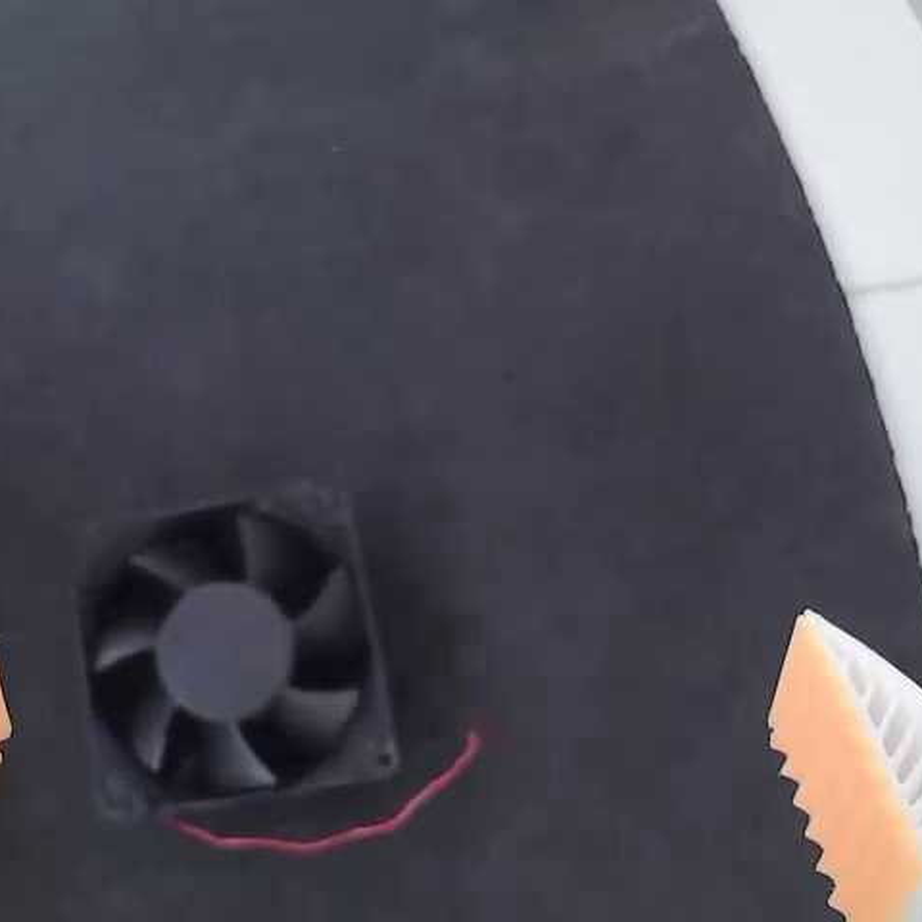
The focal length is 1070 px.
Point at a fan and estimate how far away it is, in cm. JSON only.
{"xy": [233, 648], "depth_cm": 31.8}
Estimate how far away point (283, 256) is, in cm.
39.0
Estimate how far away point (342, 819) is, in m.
0.331
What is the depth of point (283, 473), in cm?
36.5
